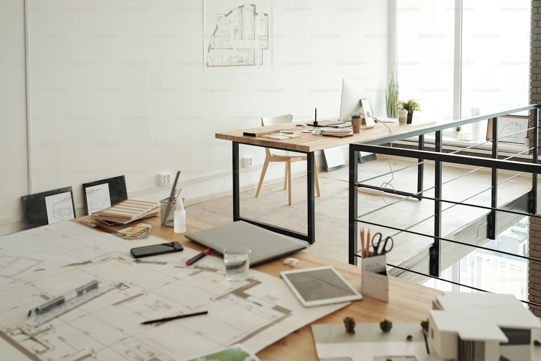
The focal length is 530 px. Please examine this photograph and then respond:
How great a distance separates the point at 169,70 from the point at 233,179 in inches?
49.9

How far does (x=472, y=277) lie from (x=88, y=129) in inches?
161

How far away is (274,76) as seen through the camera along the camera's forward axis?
6.12 meters

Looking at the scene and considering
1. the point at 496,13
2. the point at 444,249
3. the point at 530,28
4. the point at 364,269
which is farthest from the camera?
the point at 496,13

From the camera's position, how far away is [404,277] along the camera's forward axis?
4094mm

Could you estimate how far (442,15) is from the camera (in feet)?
23.5

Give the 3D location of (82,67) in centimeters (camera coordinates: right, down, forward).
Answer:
(-156, -94, 444)

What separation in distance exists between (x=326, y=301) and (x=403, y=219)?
3.70 meters

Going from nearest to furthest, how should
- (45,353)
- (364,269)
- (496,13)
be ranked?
(45,353)
(364,269)
(496,13)

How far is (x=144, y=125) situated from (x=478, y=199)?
345 centimetres

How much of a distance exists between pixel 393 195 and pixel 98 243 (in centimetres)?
442

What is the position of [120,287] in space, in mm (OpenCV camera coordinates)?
(-424, 302, 1506)

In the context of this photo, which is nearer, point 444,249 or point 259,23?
point 444,249

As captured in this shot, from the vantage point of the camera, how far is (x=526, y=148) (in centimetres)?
631

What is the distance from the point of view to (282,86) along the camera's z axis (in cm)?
624

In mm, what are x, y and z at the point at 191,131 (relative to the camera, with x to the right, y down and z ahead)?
(-790, -494, 5359)

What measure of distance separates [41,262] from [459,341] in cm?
129

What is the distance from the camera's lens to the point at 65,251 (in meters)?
1.82

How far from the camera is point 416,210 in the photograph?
5.23m

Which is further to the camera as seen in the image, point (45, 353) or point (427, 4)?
point (427, 4)

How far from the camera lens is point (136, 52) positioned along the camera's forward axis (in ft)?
15.7

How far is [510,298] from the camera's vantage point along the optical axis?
1229mm

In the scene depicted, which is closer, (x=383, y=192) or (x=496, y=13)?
(x=383, y=192)
